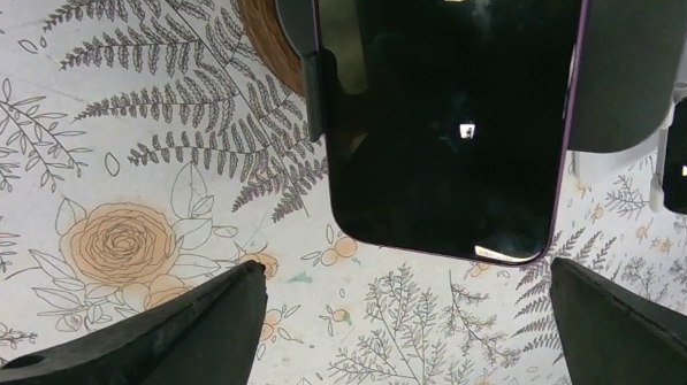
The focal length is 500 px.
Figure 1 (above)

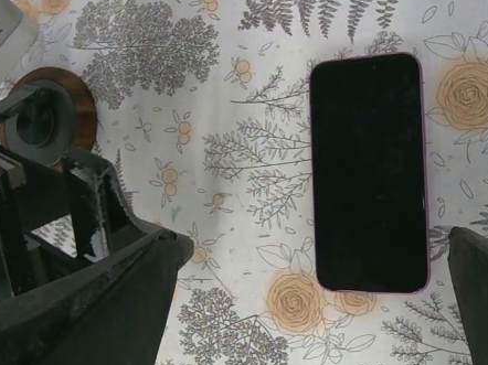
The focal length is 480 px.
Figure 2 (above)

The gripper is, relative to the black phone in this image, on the left.
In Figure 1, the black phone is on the right.
